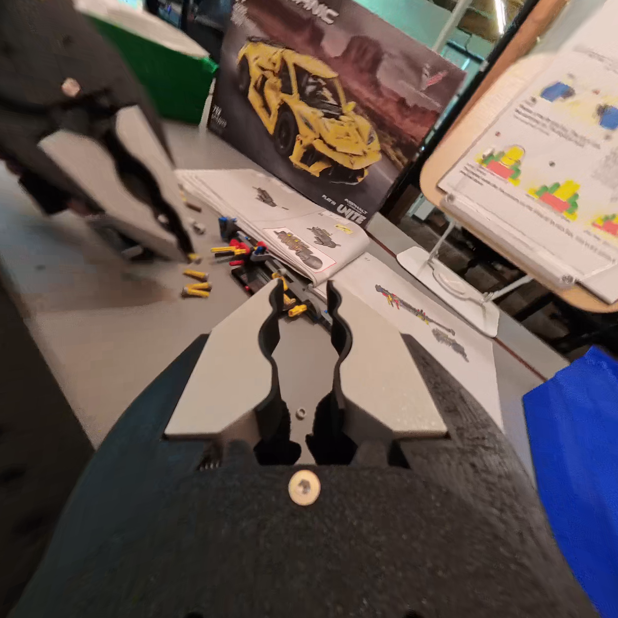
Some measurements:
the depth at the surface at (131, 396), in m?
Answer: The surface at (131, 396) sits about 0.160m away.
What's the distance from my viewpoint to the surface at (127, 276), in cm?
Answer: I'd estimate 21.7cm.
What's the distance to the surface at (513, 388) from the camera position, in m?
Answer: Somewhere near 0.365m.
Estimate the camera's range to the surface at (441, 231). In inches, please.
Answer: Around 142.1in.
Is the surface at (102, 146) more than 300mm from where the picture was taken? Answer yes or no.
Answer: no
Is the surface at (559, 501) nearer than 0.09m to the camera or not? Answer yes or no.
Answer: no
